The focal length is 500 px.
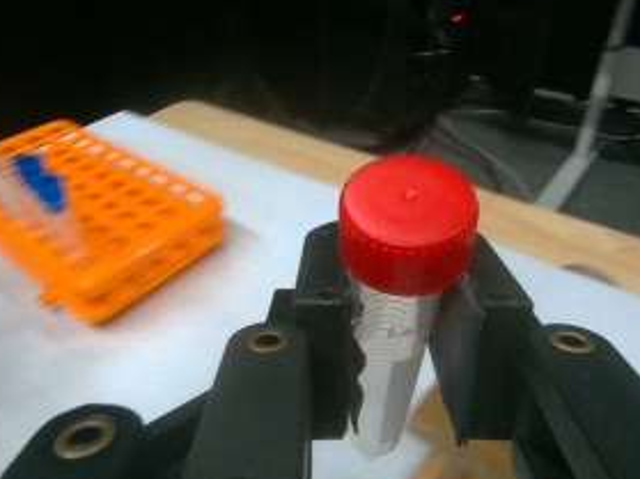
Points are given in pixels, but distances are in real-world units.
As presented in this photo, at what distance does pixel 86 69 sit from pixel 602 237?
4.112ft

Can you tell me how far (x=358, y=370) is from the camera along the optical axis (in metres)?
0.092

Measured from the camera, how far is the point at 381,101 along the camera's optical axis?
1.595 m

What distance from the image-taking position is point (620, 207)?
1.430 metres

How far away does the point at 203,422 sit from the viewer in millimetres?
56

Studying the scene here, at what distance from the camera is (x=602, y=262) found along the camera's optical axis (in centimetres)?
39.5

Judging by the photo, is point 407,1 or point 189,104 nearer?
point 189,104

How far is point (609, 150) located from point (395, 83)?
0.795 metres

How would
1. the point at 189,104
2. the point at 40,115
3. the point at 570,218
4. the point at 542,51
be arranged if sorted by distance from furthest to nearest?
the point at 542,51 → the point at 40,115 → the point at 189,104 → the point at 570,218

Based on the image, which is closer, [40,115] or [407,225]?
[407,225]

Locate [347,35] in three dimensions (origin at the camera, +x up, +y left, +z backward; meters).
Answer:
(0.607, -0.083, -1.475)

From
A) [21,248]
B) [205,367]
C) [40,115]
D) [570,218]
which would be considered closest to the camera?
[205,367]

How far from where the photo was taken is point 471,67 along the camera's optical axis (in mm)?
2041

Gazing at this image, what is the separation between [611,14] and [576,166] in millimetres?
595

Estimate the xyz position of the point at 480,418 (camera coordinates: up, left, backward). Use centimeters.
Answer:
(-2.8, -2.5, -7.7)

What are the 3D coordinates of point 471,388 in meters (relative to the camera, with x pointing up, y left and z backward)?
(-0.023, -0.023, -0.075)

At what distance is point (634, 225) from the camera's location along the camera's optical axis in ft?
4.461

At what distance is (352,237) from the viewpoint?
0.070m

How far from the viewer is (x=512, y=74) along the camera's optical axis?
5.446 ft

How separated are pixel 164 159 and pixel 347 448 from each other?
0.371m

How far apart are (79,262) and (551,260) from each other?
353mm

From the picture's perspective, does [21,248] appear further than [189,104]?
No

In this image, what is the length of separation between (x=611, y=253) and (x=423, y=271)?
1.323ft
